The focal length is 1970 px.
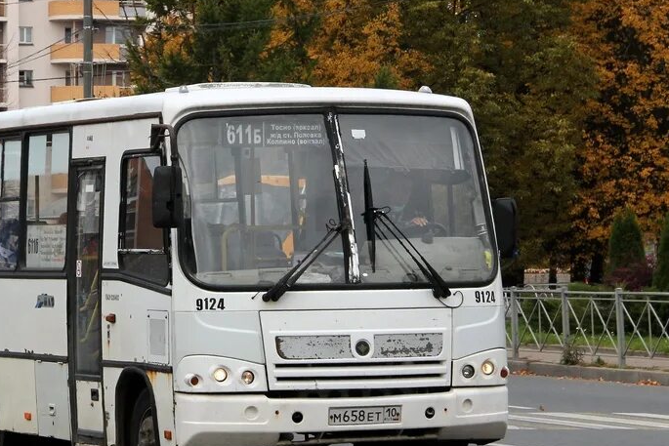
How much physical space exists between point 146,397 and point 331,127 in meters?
2.18

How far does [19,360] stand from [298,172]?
3.34m

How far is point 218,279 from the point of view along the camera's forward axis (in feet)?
41.3

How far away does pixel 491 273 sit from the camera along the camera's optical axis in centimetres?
1322

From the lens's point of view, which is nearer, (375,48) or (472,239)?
(472,239)

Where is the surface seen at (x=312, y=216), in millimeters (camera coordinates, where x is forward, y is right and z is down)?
(12852, -146, -45)

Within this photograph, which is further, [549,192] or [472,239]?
[549,192]

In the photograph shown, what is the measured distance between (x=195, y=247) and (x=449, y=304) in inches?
67.2

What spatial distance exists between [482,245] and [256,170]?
163 centimetres

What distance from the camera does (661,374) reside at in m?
28.0

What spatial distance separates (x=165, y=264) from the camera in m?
12.8

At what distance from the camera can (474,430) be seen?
12.9 m

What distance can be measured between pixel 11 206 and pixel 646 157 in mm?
37494

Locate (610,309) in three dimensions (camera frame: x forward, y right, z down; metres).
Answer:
(30.04, 4.19, 1.32)

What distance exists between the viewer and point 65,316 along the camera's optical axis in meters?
14.3

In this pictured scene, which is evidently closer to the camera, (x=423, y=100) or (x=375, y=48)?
(x=423, y=100)

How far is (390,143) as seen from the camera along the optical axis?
43.6 feet

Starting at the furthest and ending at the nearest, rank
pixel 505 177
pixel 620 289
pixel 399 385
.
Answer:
pixel 505 177
pixel 620 289
pixel 399 385

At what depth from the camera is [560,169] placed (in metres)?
51.0

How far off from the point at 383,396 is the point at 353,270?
83 cm

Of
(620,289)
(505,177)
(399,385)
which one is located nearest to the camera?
(399,385)

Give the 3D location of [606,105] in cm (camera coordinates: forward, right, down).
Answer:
(5431, 745, -322)

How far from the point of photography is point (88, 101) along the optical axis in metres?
14.3
